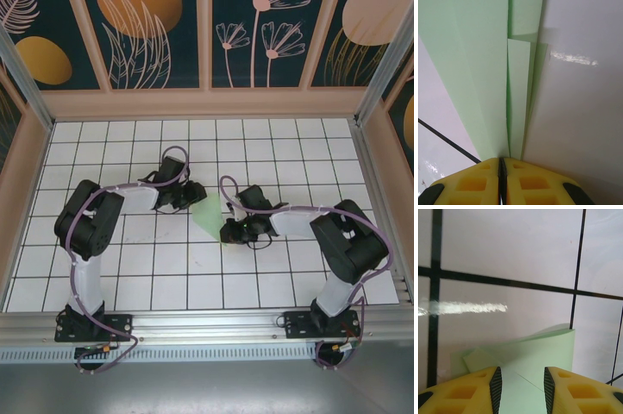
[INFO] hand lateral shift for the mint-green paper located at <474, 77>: 0.015 m left
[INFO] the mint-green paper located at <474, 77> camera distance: 0.088 m
